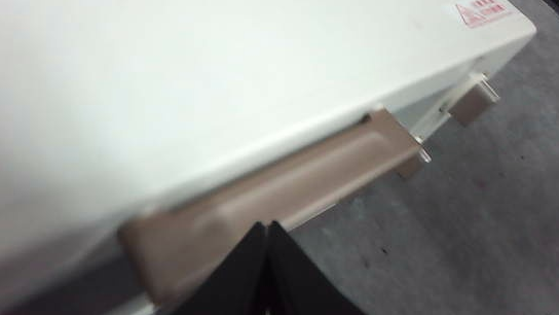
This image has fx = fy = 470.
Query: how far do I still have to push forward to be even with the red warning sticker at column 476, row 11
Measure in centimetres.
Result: 18.0 centimetres.
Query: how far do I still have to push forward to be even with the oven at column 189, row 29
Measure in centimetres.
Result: 8.8 centimetres.
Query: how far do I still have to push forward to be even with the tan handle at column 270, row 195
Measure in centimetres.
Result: 4.8 centimetres.
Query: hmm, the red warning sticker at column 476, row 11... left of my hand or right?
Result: Right!
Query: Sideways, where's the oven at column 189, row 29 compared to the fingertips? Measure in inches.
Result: Best guess: 1.3 inches to the left.
